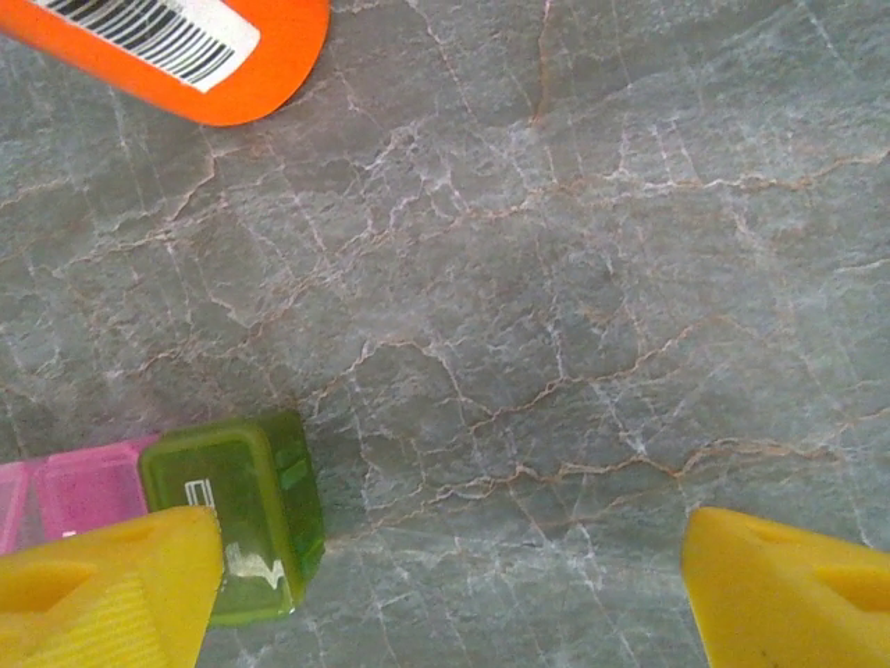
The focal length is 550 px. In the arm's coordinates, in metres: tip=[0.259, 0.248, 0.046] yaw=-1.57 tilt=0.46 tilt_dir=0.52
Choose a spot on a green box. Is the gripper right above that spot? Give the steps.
Green box: pixel (238, 501)
Going straight down, the gripper lands at: (484, 477)
Offset right in the picture ≈ -0.045 m
Offset up in the picture ≈ 0.000 m
Picture right, in the arm's axes = (cos(yaw), sin(yaw)) = (cos(-1.57), sin(-1.57)) = (0.001, -1.000)
Picture up, in the arm's axes = (-sin(yaw), cos(yaw)) = (1.000, 0.001)
Move = offset right * picture right + offset up * picture up = -0.045 * (0.001, -1.000) + 0.000 * (1.000, 0.001) = (0.000, 0.045) m
New position = tip + move = (0.259, 0.248) + (0.000, 0.045) = (0.259, 0.293) m
Length of the move = sqrt(0.000^2 + 0.045^2) = 0.045 m
Lined up (within 0.02 m)? 0.045 >= 0.02, so no
